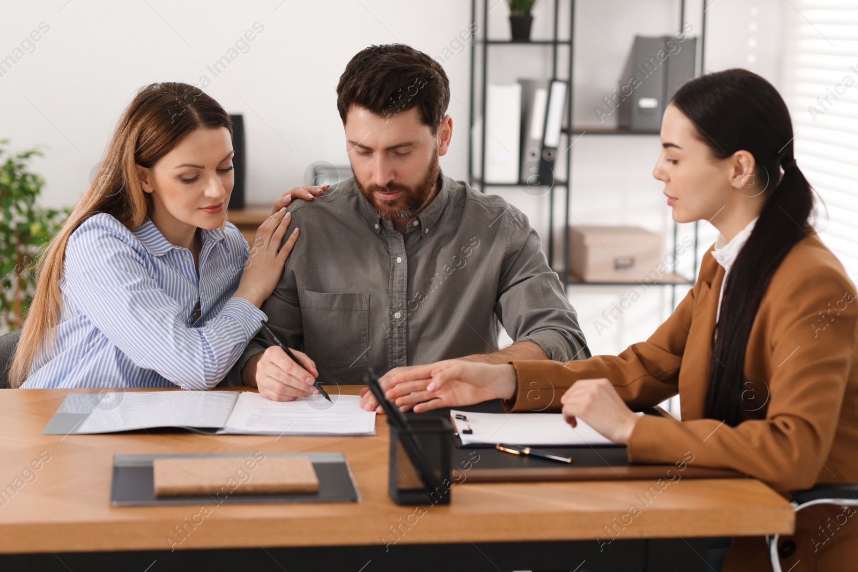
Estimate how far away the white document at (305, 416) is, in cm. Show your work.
Opposite edges: (231, 412), (375, 417)
True span across the line of sight ≈ 20.2 cm
Apparent span = √((375 − 231)² + (417 − 412)²) = 144 px
Focal length ≈ 2030 px
Distance from the camera = focal length × true span ÷ apparent span = 2030 × 20.2 ÷ 144 = 284.8 cm
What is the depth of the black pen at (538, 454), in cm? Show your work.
Opposite edges: (495, 446), (572, 459)
True span across the line of sight ≈ 10.5 cm
Apparent span = √((572 − 495)² + (459 − 446)²) = 78 px
Distance from the camera = focal length × true span ÷ apparent span = 2030 × 10.5 ÷ 78 = 273.3 cm
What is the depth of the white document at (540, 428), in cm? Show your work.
Opposite edges: (456, 432), (606, 438)
True span across the line of sight ≈ 20.6 cm
Apparent span = √((606 − 456)² + (438 − 432)²) = 150 px
Distance from the camera = focal length × true span ÷ apparent span = 2030 × 20.6 ÷ 150 = 278.8 cm
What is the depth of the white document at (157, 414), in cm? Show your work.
Opposite edges: (89, 414), (233, 407)
True span across the line of sight ≈ 20.2 cm
Apparent span = √((233 − 89)² + (414 − 407)²) = 144 px
Distance from the camera = focal length × true span ÷ apparent span = 2030 × 20.2 ÷ 144 = 284.8 cm
